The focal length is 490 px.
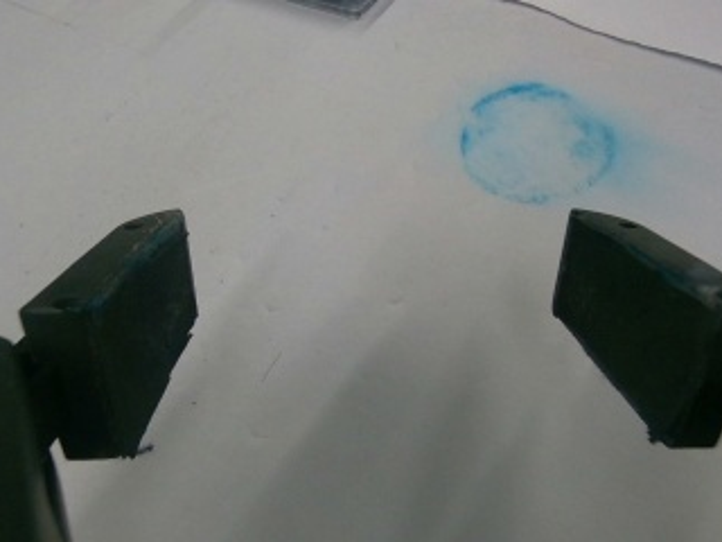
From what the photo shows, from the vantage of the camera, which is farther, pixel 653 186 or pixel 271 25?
pixel 271 25

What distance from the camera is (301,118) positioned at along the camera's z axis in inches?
7.07

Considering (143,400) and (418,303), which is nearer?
(143,400)

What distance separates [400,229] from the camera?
0.486ft

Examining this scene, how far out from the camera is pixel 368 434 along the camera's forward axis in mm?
121

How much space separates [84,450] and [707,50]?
0.658ft

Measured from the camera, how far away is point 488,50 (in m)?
0.179

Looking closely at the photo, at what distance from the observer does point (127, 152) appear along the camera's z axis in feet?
0.619

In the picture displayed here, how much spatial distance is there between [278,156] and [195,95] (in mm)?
56

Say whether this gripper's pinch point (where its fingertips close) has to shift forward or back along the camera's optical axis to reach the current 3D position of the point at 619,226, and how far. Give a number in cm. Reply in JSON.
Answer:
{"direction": "back", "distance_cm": 1.7}

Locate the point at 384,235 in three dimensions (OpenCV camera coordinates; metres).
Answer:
(0.007, -0.011, 0.148)

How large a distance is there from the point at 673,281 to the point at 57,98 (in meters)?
0.245

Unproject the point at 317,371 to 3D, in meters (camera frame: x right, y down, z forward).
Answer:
(-0.012, 0.027, 0.131)

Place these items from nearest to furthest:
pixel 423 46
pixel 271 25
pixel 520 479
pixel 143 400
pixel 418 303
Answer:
1. pixel 143 400
2. pixel 520 479
3. pixel 418 303
4. pixel 423 46
5. pixel 271 25

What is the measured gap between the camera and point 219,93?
0.195 meters

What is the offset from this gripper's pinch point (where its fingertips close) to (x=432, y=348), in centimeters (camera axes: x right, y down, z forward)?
(1.6, 2.5, 2.1)

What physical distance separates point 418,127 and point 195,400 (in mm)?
111

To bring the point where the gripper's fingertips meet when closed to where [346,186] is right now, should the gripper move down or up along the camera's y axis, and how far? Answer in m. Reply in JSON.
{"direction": "up", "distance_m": 0.023}

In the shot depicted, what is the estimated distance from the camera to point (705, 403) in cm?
7.2

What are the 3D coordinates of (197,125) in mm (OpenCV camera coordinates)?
(-64, -57, 189)

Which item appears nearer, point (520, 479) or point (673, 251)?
point (673, 251)

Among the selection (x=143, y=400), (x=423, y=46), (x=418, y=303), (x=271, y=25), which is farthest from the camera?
(x=271, y=25)

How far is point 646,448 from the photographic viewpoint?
0.109m

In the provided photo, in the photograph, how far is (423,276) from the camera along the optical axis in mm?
139

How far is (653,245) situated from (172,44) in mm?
216

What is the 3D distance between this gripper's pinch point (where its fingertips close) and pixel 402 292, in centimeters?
3.3
